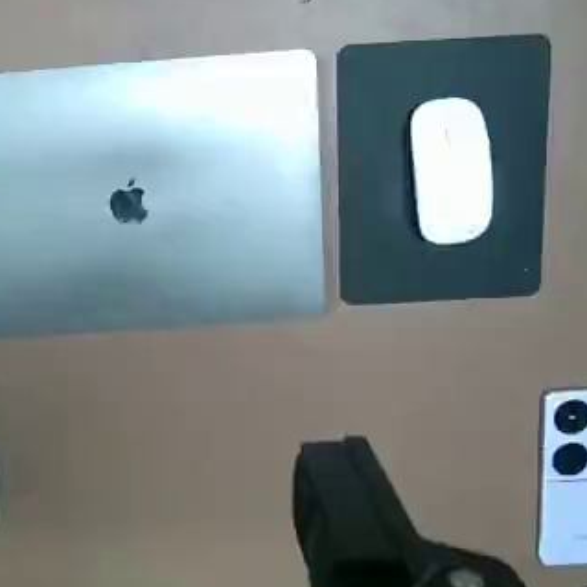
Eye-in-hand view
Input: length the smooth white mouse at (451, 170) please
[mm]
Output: 112 millimeters
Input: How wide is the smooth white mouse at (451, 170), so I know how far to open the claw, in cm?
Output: 6.0 centimeters
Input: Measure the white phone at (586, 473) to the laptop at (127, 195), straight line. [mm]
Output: 461 millimeters
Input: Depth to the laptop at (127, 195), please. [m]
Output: 0.566 meters
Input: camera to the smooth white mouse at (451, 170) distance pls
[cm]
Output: 53.8 centimeters
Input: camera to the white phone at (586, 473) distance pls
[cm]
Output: 61.2 centimeters
